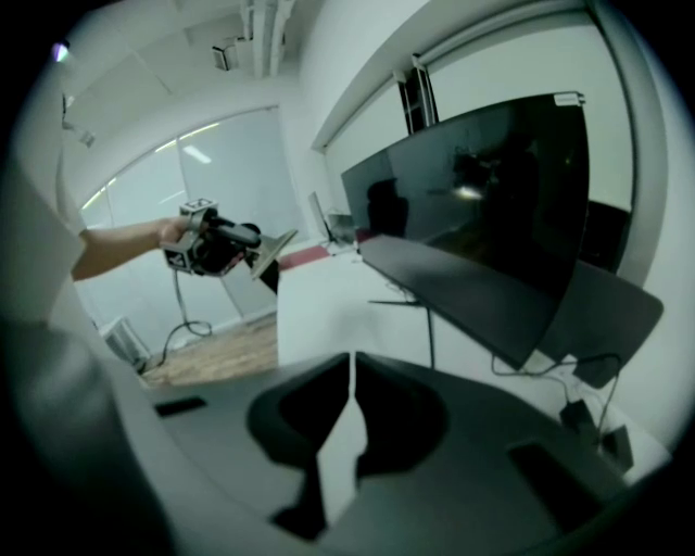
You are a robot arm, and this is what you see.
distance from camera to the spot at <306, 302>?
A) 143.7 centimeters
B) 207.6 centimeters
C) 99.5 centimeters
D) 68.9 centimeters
D) 68.9 centimeters
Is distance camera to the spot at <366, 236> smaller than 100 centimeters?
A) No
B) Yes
B) Yes
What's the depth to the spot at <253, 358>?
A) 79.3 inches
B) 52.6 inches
B) 52.6 inches
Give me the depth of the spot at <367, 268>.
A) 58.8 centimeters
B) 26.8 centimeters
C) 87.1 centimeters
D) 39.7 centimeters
C) 87.1 centimeters
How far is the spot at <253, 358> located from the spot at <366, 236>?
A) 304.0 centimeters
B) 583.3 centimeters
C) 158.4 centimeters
C) 158.4 centimeters
